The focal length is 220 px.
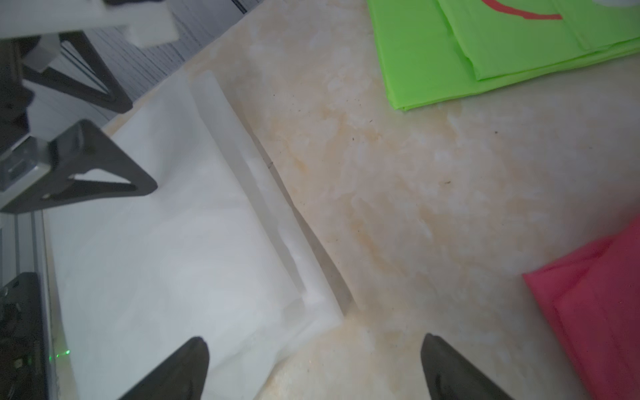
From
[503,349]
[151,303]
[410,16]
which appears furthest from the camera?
[410,16]

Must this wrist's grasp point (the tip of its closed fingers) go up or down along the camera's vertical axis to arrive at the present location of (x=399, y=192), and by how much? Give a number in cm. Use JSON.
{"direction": "up", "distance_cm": 6.4}

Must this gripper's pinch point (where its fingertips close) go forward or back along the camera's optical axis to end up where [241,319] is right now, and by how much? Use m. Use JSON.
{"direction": "forward", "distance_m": 0.070}

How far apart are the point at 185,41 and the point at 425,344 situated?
0.42 meters

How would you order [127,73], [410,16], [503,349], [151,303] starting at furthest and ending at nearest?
1. [127,73]
2. [410,16]
3. [151,303]
4. [503,349]

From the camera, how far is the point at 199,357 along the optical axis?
8.6 centimetres

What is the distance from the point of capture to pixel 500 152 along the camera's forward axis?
17.5 cm

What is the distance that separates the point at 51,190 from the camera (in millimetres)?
130

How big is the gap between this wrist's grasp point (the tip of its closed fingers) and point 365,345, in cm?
9.3

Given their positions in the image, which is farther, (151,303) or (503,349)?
(151,303)

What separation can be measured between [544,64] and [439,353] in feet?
0.69

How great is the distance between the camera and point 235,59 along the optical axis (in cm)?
27.6

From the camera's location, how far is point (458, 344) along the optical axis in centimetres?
15.4

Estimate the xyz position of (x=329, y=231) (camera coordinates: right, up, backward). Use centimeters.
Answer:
(1.2, -1.8, -19.5)

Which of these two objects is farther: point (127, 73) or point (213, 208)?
point (127, 73)

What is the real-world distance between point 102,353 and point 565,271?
1.107 feet

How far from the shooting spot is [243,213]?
18.7 cm

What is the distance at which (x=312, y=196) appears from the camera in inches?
8.16

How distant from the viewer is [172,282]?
0.580 feet

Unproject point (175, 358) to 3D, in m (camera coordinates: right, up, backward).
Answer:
(-0.049, -0.048, -0.077)

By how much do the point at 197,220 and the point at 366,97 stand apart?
0.612ft

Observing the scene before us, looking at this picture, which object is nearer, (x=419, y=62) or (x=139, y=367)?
(x=139, y=367)

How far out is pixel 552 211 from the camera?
15.7 centimetres

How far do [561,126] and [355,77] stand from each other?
169mm

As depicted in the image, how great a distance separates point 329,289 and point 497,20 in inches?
9.73

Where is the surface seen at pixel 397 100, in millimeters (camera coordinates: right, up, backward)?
(69, 86, -188)

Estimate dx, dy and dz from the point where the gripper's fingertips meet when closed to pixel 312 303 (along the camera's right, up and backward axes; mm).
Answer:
(-3, -16, -77)
